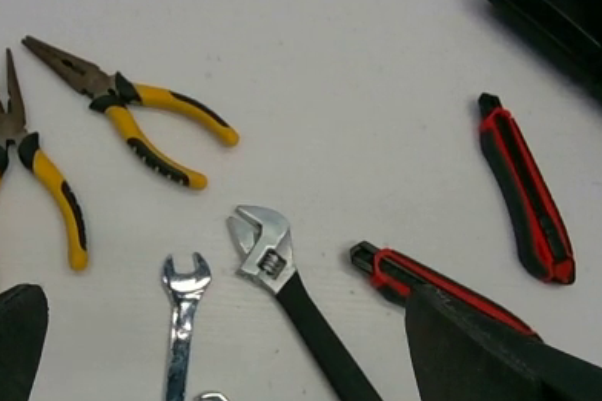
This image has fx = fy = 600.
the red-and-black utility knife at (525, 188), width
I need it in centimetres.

3.3 cm

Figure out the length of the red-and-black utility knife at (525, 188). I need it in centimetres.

15.5 cm

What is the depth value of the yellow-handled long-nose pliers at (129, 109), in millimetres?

418 mm

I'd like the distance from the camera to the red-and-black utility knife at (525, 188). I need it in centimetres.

45.5 cm

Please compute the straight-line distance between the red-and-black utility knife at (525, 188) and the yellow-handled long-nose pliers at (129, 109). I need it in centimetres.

30.1 cm

